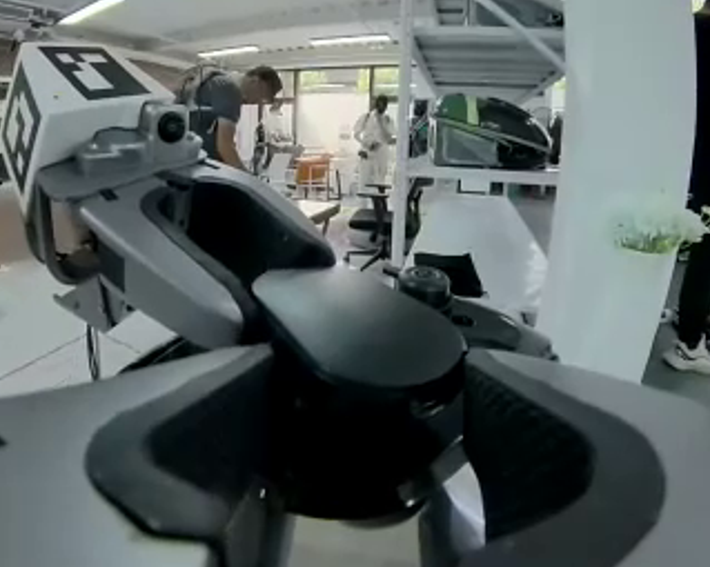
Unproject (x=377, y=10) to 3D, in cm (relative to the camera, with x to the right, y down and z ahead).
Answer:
(25.6, -338.7, 329.1)

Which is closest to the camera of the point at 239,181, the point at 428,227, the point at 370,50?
the point at 239,181

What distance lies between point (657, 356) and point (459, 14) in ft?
6.561

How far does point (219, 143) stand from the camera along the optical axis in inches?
64.15

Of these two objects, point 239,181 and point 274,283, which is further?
point 239,181

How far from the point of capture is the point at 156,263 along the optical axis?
0.388ft

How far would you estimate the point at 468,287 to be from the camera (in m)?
1.128

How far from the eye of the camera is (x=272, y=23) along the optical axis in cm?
367.1

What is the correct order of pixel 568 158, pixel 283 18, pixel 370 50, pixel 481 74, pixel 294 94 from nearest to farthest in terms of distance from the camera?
pixel 568 158, pixel 481 74, pixel 283 18, pixel 370 50, pixel 294 94

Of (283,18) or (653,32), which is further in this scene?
(283,18)

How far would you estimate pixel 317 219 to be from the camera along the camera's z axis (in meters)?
1.961

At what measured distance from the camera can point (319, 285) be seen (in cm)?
13.4

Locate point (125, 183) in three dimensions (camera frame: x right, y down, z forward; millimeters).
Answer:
(-113, -43, 142)

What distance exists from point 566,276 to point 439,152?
21.02 inches

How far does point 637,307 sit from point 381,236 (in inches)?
90.21

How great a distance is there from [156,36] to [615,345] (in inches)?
257.22

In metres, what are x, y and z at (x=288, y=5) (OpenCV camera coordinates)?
(-0.928, -3.496, 3.319)

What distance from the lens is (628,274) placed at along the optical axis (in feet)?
2.056

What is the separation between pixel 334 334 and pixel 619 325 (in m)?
0.842

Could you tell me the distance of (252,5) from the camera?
10.724ft

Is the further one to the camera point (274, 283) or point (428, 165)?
point (428, 165)

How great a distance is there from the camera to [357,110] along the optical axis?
4.832 metres

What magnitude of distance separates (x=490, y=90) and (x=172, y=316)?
2019 mm
